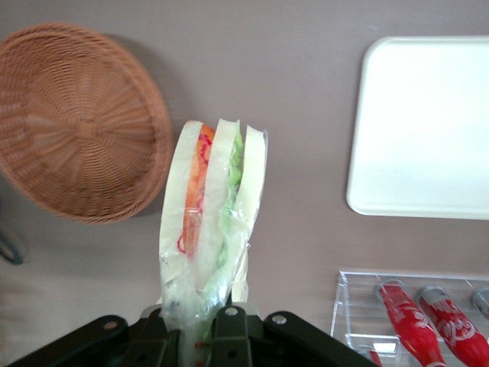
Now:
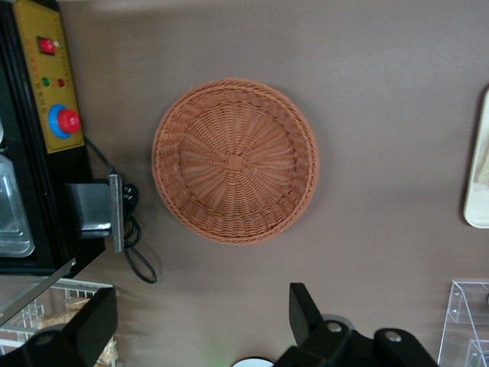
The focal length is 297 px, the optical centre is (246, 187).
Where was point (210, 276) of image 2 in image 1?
[82, 258]
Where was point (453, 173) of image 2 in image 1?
[336, 152]
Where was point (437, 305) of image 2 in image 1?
[327, 296]
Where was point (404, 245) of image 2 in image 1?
[287, 231]
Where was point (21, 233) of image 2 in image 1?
out of view
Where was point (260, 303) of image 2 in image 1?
[140, 289]
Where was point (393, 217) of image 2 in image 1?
[274, 199]
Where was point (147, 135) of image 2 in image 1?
out of view
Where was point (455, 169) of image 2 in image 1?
[338, 147]
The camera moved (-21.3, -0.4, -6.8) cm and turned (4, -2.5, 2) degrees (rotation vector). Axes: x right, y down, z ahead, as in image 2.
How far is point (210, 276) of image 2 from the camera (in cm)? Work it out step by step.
Same point in image 1: (82, 258)
Lens distortion: small
Without the rotation = (82, 258) rotated by (-4, 2.5, -2) degrees = (98, 284)
Disparity in x = 98 - 210 = -112 px
Pixels from centre = 98 - 246 = -148 px
Depth = (focal length * move right - pixels from centre * move ahead) / disparity = (297 * (-21.3) - (-148) * (-6.8)) / (-112) = (-6326.1 - 1006.4) / (-112) = -7332.5 / (-112) = 65.5 cm
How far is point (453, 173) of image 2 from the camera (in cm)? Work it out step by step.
Same point in image 1: (336, 152)
Lens distortion: small
Without the rotation = (336, 152) rotated by (-4, 2.5, -2) degrees = (349, 169)
Disparity in x = 349 - 453 = -104 px
Pixels from centre = 349 - 246 = 103 px
Depth = (focal length * move right - pixels from centre * move ahead) / disparity = (297 * (-21.3) - 103 * (-6.8)) / (-104) = (-6326.1 - (-700.4)) / (-104) = -5625.7 / (-104) = 54.1 cm
